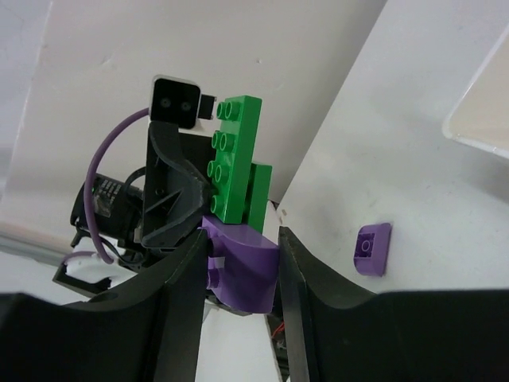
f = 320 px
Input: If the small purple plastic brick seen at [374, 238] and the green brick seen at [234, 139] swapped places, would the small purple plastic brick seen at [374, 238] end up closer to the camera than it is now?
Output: yes
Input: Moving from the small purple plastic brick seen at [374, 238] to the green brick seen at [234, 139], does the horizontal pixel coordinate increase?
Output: no
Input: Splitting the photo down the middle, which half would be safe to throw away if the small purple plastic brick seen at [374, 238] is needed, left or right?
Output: left
